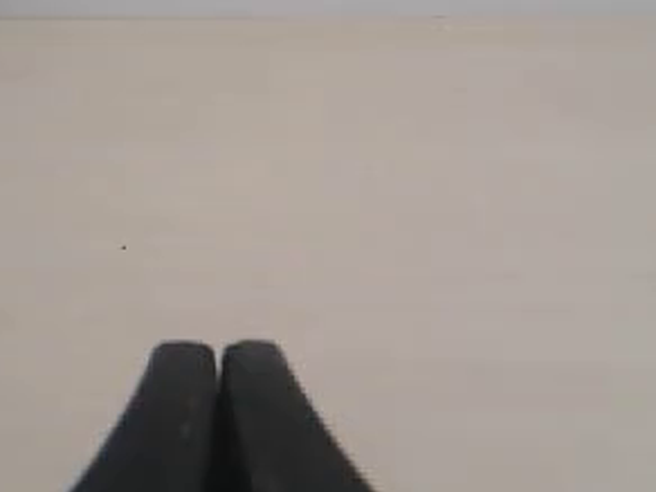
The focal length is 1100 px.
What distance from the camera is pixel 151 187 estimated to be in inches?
20.34

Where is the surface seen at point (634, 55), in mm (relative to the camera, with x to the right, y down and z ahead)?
(179, -113, 666)

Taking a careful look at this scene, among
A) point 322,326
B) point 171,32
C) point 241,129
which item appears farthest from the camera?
point 171,32

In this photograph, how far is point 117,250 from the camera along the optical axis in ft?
1.56

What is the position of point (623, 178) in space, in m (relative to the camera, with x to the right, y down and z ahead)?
(0.140, -0.033, 0.550)

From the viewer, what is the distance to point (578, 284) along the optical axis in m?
0.48

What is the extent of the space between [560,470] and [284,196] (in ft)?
0.61

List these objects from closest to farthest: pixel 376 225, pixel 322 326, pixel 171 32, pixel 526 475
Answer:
pixel 526 475 → pixel 322 326 → pixel 376 225 → pixel 171 32

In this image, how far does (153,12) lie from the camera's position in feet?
2.21

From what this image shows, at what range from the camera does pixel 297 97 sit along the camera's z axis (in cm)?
60.0

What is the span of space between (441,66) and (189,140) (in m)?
0.17

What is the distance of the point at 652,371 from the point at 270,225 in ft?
0.54

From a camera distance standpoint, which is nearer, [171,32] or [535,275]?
[535,275]

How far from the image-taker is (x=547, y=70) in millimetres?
643

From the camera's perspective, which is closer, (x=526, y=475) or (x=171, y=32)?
(x=526, y=475)

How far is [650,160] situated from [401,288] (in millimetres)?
172

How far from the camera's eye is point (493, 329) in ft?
1.48

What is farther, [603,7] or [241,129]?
[603,7]

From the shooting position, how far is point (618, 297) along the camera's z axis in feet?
1.55

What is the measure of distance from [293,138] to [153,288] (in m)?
0.14

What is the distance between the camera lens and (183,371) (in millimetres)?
108

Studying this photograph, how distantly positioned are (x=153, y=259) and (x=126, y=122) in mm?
122

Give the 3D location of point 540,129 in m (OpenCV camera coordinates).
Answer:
(0.109, -0.061, 0.585)
